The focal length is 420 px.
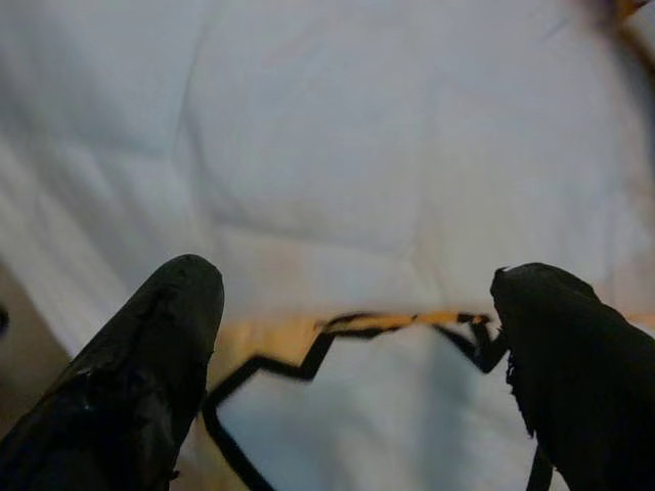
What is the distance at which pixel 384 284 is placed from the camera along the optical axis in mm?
159

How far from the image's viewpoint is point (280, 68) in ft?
0.563

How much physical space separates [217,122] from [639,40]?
0.224m

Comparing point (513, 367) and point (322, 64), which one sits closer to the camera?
point (513, 367)

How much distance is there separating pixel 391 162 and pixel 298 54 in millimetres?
61

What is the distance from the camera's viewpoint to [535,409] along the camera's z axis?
7.8 cm

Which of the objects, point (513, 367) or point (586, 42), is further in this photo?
point (586, 42)

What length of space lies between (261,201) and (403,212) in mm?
57

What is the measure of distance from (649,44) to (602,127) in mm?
49

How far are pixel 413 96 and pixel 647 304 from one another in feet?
0.456

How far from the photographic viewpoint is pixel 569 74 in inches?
8.55

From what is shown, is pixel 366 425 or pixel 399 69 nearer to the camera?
pixel 366 425

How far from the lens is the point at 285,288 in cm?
15.7

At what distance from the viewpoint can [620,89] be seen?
225mm

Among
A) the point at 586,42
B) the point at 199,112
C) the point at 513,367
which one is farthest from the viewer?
the point at 586,42

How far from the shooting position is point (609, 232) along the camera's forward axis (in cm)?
19.1

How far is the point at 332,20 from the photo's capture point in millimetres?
185

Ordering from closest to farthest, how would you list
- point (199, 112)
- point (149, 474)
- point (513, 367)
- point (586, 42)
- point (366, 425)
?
point (149, 474) < point (513, 367) < point (366, 425) < point (199, 112) < point (586, 42)

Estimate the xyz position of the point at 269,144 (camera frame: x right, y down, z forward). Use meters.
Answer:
(-0.023, -0.039, 0.164)

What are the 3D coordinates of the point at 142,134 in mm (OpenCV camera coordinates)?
(-73, -43, 163)

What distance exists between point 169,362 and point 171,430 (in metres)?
0.011

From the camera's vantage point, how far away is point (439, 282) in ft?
0.533

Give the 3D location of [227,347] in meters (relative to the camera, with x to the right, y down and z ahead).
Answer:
(-0.035, 0.037, 0.146)
